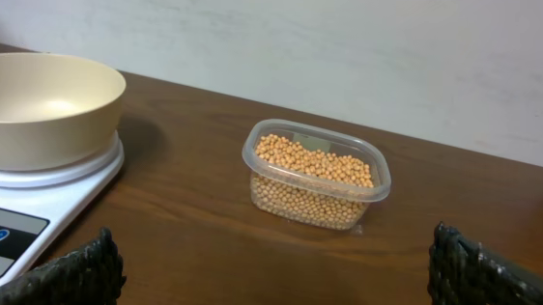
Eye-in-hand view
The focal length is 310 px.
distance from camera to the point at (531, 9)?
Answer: 51.4 cm.
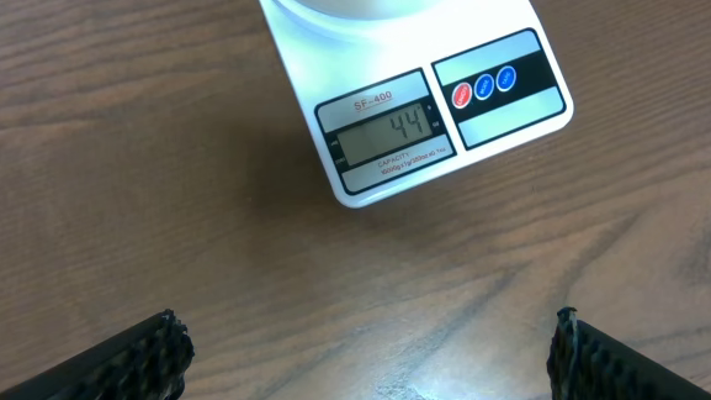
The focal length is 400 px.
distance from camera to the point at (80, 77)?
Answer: 24.8 cm.
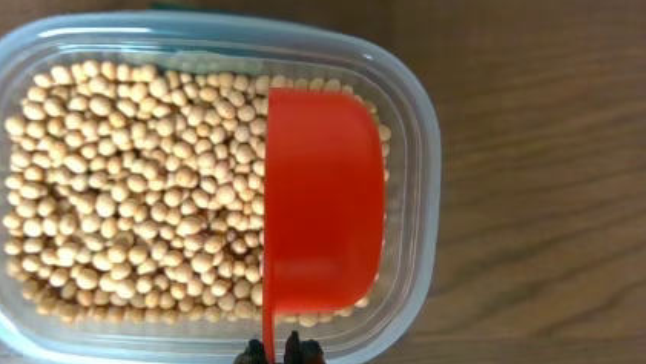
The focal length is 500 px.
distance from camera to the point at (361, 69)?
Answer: 17.9 cm.
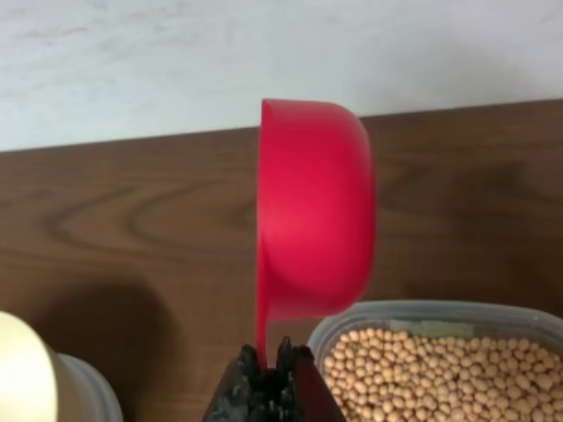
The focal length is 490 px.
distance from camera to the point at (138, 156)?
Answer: 50.4 cm.
